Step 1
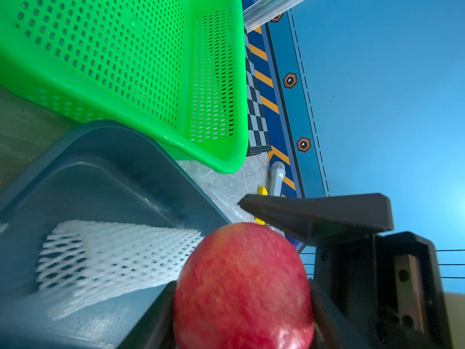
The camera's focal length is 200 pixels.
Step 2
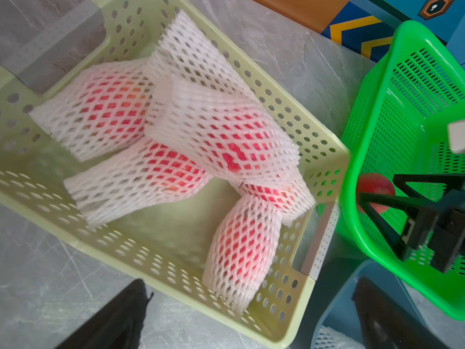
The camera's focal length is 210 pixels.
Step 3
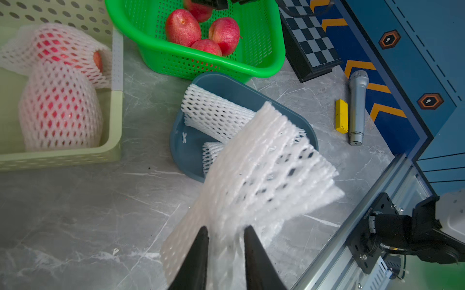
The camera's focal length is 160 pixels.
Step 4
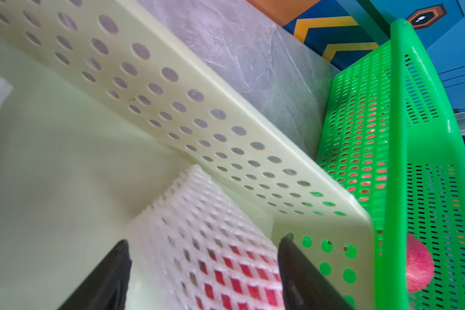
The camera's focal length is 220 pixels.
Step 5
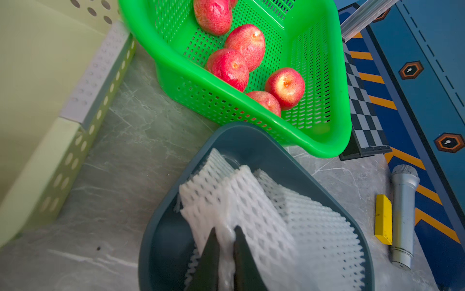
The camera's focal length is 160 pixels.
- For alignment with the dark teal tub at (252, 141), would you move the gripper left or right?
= right
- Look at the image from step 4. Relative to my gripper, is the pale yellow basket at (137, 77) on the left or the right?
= left
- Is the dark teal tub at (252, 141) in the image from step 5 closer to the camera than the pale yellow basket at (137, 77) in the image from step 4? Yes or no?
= No
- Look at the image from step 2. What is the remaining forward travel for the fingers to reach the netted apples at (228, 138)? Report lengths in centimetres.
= 8.5
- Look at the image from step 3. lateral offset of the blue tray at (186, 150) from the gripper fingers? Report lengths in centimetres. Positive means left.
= +6.7
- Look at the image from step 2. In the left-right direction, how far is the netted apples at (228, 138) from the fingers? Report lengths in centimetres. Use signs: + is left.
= +1.8
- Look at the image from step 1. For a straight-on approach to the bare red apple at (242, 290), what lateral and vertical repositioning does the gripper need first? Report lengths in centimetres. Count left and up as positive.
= +0.0, +1.9
